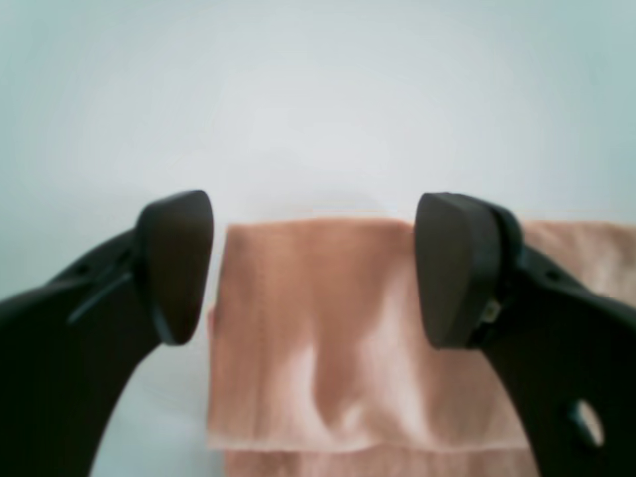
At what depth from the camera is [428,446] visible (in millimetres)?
113

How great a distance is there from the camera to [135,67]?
0.15 meters

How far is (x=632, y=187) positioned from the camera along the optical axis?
0.12 m

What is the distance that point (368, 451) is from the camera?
11.7cm

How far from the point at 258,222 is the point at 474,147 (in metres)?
0.08

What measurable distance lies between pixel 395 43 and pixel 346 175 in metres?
0.06

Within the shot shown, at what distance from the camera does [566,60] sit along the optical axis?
127 mm

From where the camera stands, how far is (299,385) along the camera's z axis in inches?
4.54

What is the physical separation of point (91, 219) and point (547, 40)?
187 millimetres

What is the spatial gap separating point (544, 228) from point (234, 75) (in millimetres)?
129

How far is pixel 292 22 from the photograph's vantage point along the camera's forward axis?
0.478 feet

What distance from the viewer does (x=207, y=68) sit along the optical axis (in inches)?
5.85

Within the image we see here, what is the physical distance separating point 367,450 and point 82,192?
0.487ft

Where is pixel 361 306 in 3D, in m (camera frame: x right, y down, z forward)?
(0.014, 0.022, 0.119)

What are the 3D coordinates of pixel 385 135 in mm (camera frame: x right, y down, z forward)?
(25, -38, 132)

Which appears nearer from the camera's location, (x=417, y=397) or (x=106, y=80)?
(x=417, y=397)

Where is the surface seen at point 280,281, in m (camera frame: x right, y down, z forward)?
(-0.013, 0.015, 0.121)

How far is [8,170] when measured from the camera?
0.520ft

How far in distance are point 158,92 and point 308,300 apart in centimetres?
10.8
